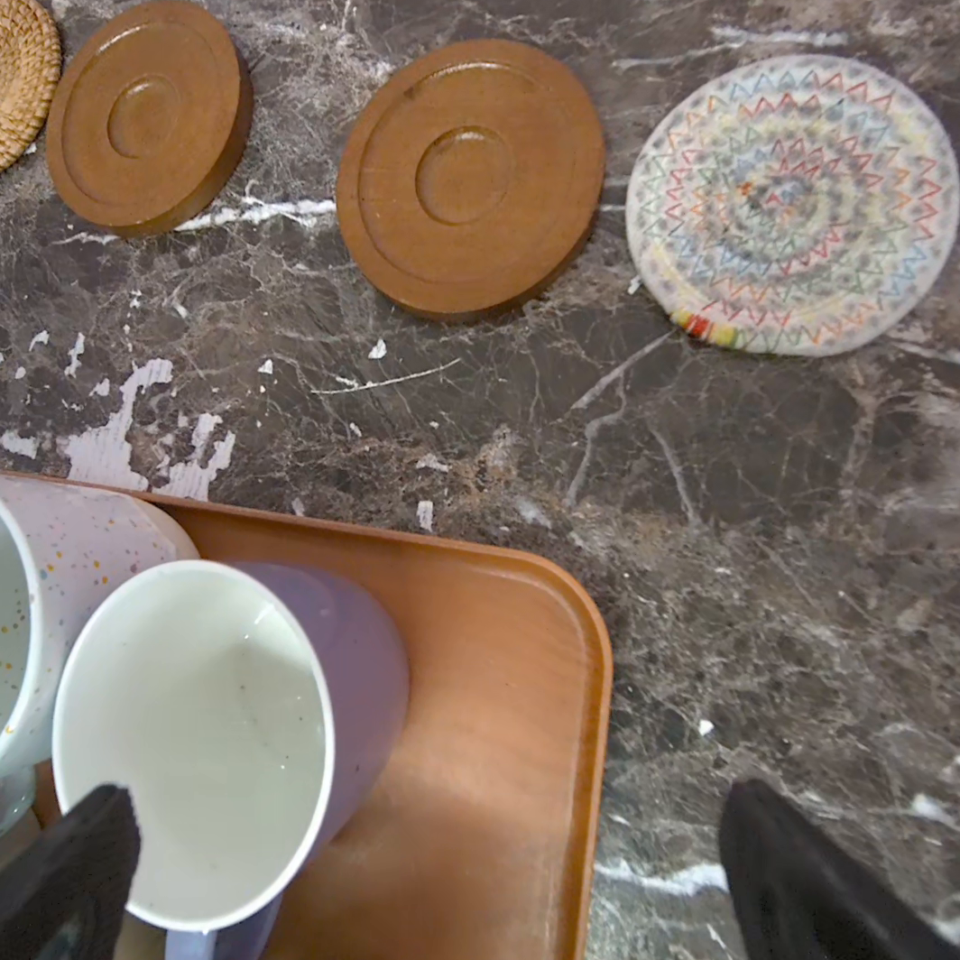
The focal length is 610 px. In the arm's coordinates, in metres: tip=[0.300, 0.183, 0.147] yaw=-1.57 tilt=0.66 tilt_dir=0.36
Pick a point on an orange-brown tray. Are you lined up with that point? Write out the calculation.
Orange-brown tray: pixel (482, 678)
Going straight down, the gripper lands at: (515, 672)
Gap right in the image ~ -0.012 m
Gap up in the image ~ -0.003 m
Image right, in the arm's axes = (cos(yaw), sin(yaw)) = (cos(-1.57), sin(-1.57)) = (0.001, -1.000)
Image up, in the arm's axes = (-sin(yaw), cos(yaw)) = (1.000, 0.001)
Move = gap right * image right + gap up * image up = -0.012 * (0.001, -1.000) + (-0.003) * (1.000, 0.001) = (-0.003, 0.012) m
Target = tip + move = (0.300, 0.183) + (-0.003, 0.012) = (0.297, 0.195) m
Length of the move = sqrt((-0.003)**2 + 0.012**2) = 0.012 m
Lined up (within 0.02 m)? 0.012 < 0.02, so yes
